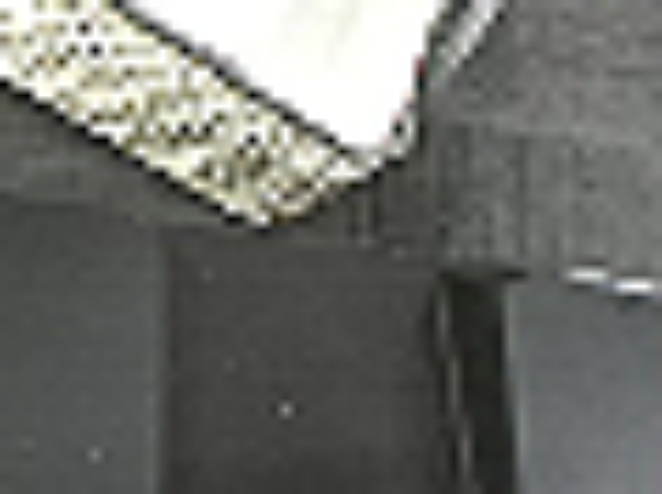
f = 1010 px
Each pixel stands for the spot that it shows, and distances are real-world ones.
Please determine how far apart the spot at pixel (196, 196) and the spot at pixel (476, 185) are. Approx. 0.271 metres.
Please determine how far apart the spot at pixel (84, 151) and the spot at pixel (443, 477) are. Approx. 0.370 metres.
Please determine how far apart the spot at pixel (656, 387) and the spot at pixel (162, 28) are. Approx. 0.355 metres.
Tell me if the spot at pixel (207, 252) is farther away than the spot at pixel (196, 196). No.
